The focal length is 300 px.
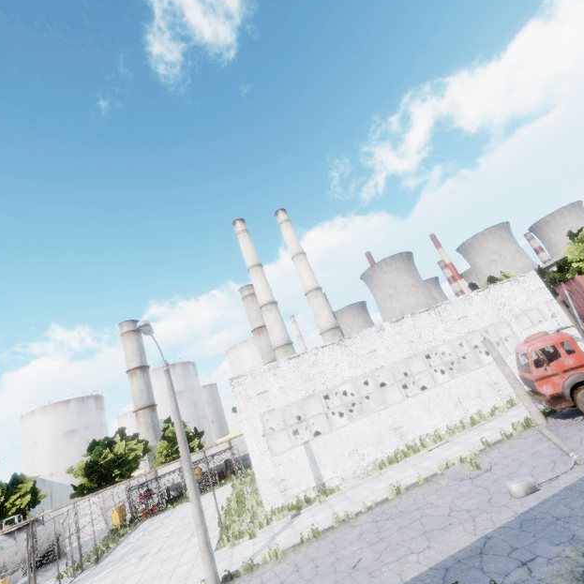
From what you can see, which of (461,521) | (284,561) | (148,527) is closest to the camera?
(461,521)

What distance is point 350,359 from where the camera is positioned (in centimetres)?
2064

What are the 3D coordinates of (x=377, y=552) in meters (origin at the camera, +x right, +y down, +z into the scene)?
(2.77, 8.49, 9.74)

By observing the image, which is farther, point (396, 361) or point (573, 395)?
point (396, 361)

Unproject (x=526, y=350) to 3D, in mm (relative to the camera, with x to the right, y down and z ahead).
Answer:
(11275, 2831, 14443)

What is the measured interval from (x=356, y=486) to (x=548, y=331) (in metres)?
18.4

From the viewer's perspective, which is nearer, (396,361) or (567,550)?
(567,550)

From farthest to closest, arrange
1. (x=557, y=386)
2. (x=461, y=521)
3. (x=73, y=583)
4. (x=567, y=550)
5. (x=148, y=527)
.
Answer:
1. (x=148, y=527)
2. (x=73, y=583)
3. (x=557, y=386)
4. (x=461, y=521)
5. (x=567, y=550)

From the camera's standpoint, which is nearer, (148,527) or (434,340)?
(434,340)

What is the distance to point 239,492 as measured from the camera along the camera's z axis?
24.3 m

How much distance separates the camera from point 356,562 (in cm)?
956

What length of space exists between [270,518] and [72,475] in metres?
34.5

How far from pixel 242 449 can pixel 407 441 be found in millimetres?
24691

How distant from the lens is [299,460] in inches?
707

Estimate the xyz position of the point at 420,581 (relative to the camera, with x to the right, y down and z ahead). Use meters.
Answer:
(3.34, 7.56, 7.81)

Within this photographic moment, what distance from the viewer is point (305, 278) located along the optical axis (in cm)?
4407

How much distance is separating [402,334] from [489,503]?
12.5 metres

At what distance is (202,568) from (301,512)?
507 centimetres

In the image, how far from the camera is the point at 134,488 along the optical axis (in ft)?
101

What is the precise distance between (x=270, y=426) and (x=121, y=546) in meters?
16.5

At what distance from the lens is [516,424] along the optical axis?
52.8 feet

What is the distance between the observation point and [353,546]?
10.6 metres

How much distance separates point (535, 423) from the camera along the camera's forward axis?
15.0 metres
